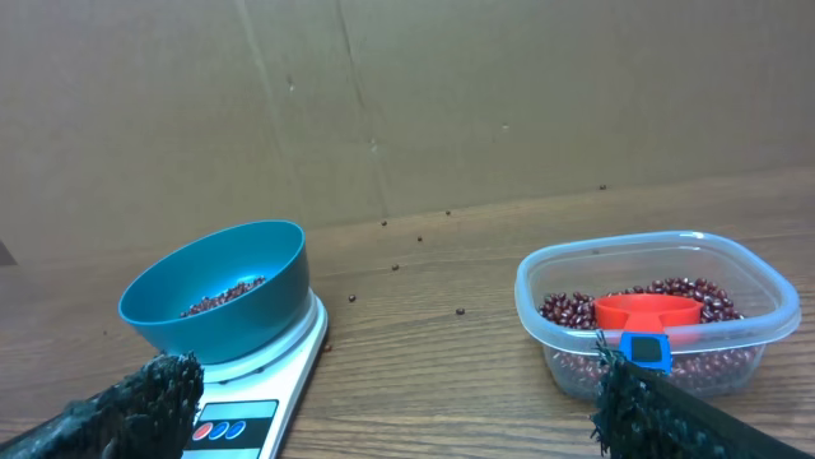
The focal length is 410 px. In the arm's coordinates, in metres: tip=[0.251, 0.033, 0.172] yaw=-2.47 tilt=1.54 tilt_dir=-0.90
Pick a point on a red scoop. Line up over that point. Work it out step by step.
Red scoop: at (664, 314)
Going straight down, the gripper lands: below the image
Gap right in the image ~ 0.141 m
Gap up in the image ~ 0.137 m
Image right, in the arm's axes = (cos(yaw), sin(yaw)) = (cos(-2.47), sin(-2.47)) = (-0.783, -0.622)
Image up, in the arm's axes = (-sin(yaw), cos(yaw)) = (0.622, -0.783)
Move = gap right * image right + gap up * image up = 0.141 * (-0.783, -0.622) + 0.137 * (0.622, -0.783) = (-0.025, -0.195) m
Goal = tip + move = (0.251, 0.033) + (-0.025, -0.195) = (0.226, -0.162) m
Length of the move = sqrt((-0.025)**2 + (-0.195)**2) = 0.197 m
Lined up already (within 0.02 m)? 0.197 >= 0.02, so no
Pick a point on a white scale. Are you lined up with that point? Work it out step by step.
White scale: at (252, 384)
Going straight down, the gripper lands: below the image
Gap right in the image ~ -0.163 m
Gap up in the image ~ 0.178 m
Image right, in the arm's axes = (cos(yaw), sin(yaw)) = (cos(-2.47), sin(-2.47)) = (-0.783, -0.622)
Image up, in the arm's axes = (-sin(yaw), cos(yaw)) = (0.622, -0.783)
Move = gap right * image right + gap up * image up = -0.163 * (-0.783, -0.622) + 0.178 * (0.622, -0.783) = (0.238, -0.038) m
Goal = tip + move = (0.251, 0.033) + (0.238, -0.038) = (0.489, -0.005) m
Length of the move = sqrt(0.238**2 + (-0.038)**2) = 0.241 m
Lined up (within 0.02 m)? 0.241 >= 0.02, so no
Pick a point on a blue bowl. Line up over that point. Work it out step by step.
Blue bowl: at (256, 249)
Going straight down, the gripper lands: below the image
Gap right in the image ~ -0.190 m
Gap up in the image ~ 0.326 m
Image right, in the arm's axes = (cos(yaw), sin(yaw)) = (cos(-2.47), sin(-2.47)) = (-0.783, -0.622)
Image up, in the arm's axes = (-sin(yaw), cos(yaw)) = (0.622, -0.783)
Move = gap right * image right + gap up * image up = -0.190 * (-0.783, -0.622) + 0.326 * (0.622, -0.783) = (0.352, -0.137) m
Goal = tip + move = (0.251, 0.033) + (0.352, -0.137) = (0.603, -0.104) m
Length of the move = sqrt(0.352**2 + (-0.137)**2) = 0.378 m
Lined up already (within 0.02 m)? 0.378 >= 0.02, so no
